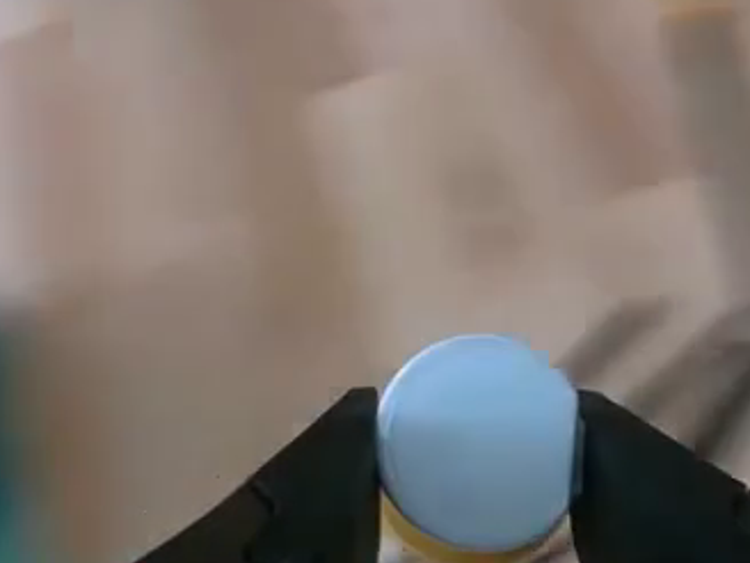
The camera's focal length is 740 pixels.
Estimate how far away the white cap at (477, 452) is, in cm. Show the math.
Actual size ≈ 2.8 cm
Endpoints: (477, 335), (477, 550)
Size in the image = 550 - 335 = 215 px
Distance = focal length * actual size / size in the image = 740 * 2.8 / 215 = 9.6 cm
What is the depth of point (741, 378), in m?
0.265
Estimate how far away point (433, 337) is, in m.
0.296
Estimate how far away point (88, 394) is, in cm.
32.3
